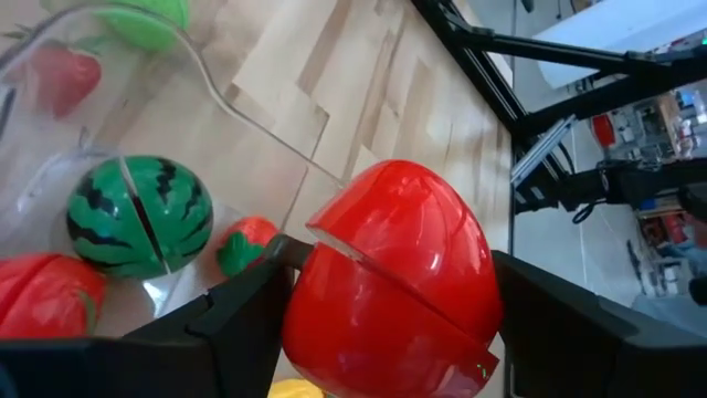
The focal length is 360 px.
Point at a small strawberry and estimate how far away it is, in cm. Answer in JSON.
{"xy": [245, 240], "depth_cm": 20.1}
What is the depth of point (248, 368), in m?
0.071
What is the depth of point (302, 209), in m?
0.291
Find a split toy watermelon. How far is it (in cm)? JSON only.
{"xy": [139, 216], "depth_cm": 15.7}
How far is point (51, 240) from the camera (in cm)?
17.6
